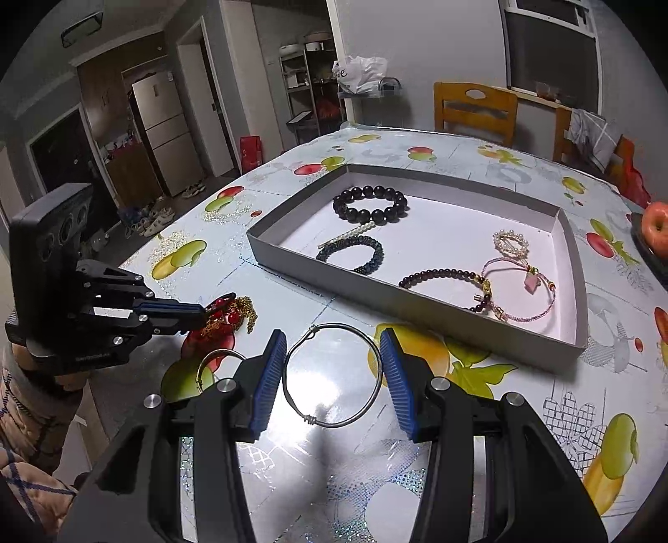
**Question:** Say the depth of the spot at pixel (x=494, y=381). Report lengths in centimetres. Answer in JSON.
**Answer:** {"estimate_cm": 13.2}

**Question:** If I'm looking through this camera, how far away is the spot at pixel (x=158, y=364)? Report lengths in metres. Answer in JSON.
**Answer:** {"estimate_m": 0.178}

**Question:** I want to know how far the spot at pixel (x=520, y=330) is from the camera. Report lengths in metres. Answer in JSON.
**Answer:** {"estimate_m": 0.116}

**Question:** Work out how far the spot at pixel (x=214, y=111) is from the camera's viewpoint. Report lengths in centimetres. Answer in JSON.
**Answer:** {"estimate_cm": 259.0}

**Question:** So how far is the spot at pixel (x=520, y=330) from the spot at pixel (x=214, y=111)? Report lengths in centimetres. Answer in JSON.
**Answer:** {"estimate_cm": 364.9}

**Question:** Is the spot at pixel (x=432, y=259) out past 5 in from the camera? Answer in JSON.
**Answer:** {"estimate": true}

